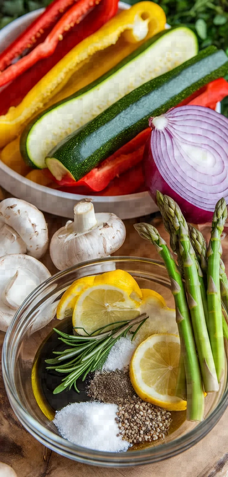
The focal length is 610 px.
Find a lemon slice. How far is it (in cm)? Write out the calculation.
Location: (157, 370)
Opposite edges: (154, 334), (161, 407)
Size in pixels = sqrt((161 - 154)^2 + (407 - 334)^2) = 73 px
Real size: about 5.1 cm
Depth = focal length * real size / size in pixels = 610 * 5.1 / 73 = 42.6 cm
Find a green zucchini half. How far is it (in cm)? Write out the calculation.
Location: (107, 92)
Opposite edges: (22, 150), (191, 32)
Size in pixels = sqrt((191 - 22)^2 + (150 - 32)^2) = 206 px
Real size: about 18.9 cm
Depth = focal length * real size / size in pixels = 610 * 18.9 / 206 = 56.0 cm
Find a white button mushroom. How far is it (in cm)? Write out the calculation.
Location: (86, 236)
Opposite edges: (51, 254), (120, 220)
Size in pixels = sqrt((120 - 51)^2 + (254 - 220)^2) = 77 px
Real size: about 6.4 cm
Depth = focal length * real size / size in pixels = 610 * 6.4 / 77 = 50.7 cm
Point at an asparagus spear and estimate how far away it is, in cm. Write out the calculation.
Location: (193, 296)
Opposite edges: (169, 197), (213, 390)
Size in pixels = sqrt((213 - 169)^2 + (390 - 197)^2) = 198 px
Real size: about 13.9 cm
Depth = focal length * real size / size in pixels = 610 * 13.9 / 198 = 42.8 cm
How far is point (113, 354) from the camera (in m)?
0.44
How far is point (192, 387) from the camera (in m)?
0.41
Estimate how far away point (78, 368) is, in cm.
43.0
